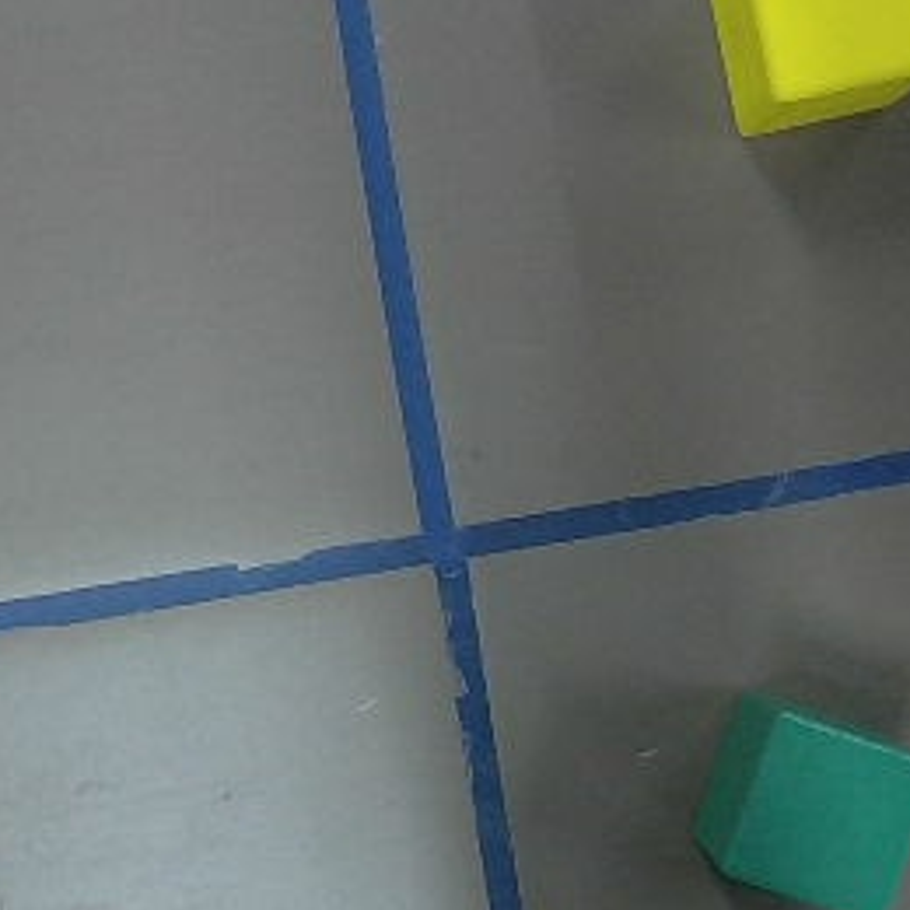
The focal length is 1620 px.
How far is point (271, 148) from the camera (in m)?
0.482
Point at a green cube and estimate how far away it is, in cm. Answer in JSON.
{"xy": [817, 806], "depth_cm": 44.9}
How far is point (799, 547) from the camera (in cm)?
49.8
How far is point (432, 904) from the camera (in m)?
0.497
